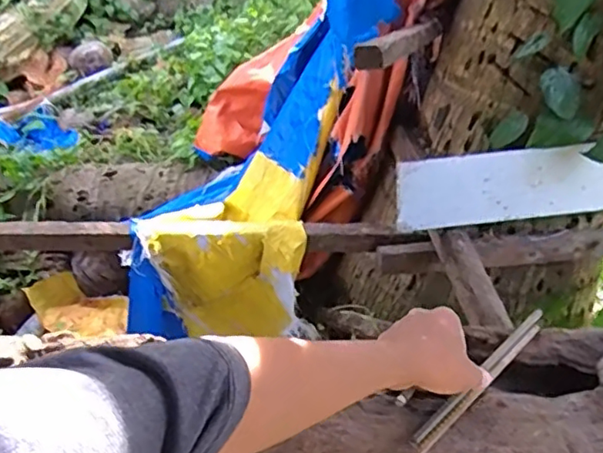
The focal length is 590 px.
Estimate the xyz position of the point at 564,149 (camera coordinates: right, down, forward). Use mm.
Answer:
(429, -123, 1006)

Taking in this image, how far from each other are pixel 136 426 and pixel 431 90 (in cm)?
103.5

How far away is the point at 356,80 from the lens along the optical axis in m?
1.227

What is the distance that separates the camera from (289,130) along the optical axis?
54.31 inches

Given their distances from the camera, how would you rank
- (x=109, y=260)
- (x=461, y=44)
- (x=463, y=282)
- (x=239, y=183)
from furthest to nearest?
(x=109, y=260)
(x=239, y=183)
(x=461, y=44)
(x=463, y=282)

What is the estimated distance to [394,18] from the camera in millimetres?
1125

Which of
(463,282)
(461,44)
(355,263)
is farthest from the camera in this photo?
(355,263)

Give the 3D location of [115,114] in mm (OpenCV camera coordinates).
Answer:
(-660, -391, 2115)

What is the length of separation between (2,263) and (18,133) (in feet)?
1.964

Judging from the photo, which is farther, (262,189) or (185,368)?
(262,189)

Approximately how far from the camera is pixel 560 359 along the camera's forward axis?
25.87 inches

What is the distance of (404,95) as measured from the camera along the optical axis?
3.955 feet

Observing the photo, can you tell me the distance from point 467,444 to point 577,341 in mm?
205

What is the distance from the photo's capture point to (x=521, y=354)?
25.57 inches

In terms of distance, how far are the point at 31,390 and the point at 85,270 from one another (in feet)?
5.058

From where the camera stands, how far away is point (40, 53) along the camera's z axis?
2.588 meters

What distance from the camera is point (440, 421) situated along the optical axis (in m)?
0.559

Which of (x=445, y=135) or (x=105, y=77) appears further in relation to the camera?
(x=105, y=77)

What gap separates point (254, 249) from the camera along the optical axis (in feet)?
3.621

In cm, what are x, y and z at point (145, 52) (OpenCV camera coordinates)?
(-66.8, -72.9, 257.0)

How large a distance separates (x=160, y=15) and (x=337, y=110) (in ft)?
5.727

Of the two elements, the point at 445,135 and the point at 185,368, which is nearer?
the point at 185,368

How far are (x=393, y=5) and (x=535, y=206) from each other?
437 mm
